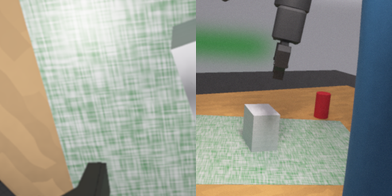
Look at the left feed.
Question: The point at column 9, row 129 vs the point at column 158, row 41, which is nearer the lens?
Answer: The point at column 158, row 41.

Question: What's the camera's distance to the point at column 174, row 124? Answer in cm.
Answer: 30.2 cm.

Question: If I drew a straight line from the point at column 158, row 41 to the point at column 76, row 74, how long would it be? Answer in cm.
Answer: 7.7 cm.

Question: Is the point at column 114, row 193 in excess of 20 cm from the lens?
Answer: Yes.

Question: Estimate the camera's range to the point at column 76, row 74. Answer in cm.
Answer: 30.4 cm.

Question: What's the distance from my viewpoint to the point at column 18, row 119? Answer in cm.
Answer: 33.5 cm.

